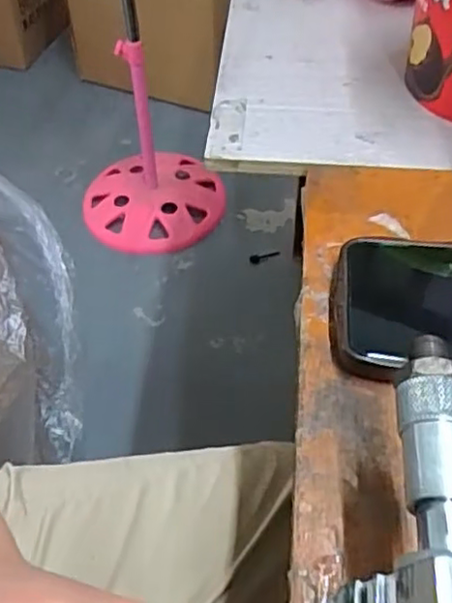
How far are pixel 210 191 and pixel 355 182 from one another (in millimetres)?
1002

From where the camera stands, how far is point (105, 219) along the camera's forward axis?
4.489 feet

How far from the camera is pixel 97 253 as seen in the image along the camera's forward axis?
1324 millimetres

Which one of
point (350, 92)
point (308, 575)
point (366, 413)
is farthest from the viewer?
point (350, 92)

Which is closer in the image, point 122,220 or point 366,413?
point 366,413

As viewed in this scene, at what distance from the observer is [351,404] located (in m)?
0.303

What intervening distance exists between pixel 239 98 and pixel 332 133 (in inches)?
2.82

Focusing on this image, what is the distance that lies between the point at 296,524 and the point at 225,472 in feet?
0.609

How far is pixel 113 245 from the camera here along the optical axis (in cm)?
135.1

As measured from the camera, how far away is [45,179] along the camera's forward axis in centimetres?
156.1

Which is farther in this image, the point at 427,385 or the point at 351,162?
the point at 351,162

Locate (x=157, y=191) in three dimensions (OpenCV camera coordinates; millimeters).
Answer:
(-147, -234, 1377)

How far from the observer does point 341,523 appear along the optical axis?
272 mm

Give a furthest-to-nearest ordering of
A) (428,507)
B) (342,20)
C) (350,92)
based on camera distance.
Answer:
(342,20) > (350,92) > (428,507)

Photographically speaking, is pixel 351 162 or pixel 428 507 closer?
pixel 428 507

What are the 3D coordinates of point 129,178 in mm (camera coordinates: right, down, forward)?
(-213, -269, 1415)

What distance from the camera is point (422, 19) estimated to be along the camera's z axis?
1.335ft

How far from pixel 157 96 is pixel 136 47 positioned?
1.651 feet

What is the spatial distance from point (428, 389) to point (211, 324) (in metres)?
1.022

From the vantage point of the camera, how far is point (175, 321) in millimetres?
1240

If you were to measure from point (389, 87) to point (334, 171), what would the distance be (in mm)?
99

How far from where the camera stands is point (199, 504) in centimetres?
43.9

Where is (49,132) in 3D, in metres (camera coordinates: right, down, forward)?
(-0.443, -0.424, 1.603)
